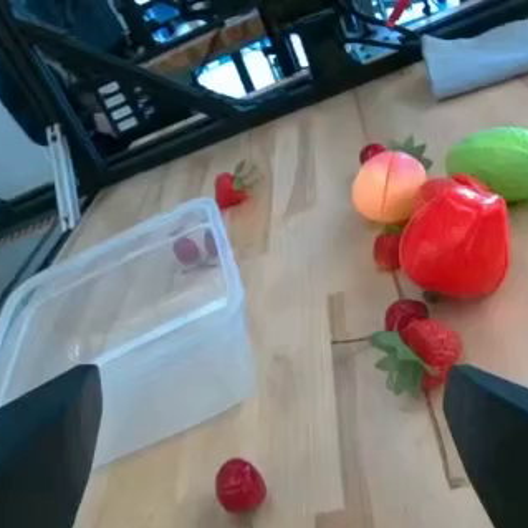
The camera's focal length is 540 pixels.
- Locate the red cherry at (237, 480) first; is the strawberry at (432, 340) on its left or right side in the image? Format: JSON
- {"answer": "right"}
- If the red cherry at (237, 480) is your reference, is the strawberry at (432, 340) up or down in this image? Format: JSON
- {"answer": "up"}
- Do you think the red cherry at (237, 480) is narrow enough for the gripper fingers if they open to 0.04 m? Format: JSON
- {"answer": true}
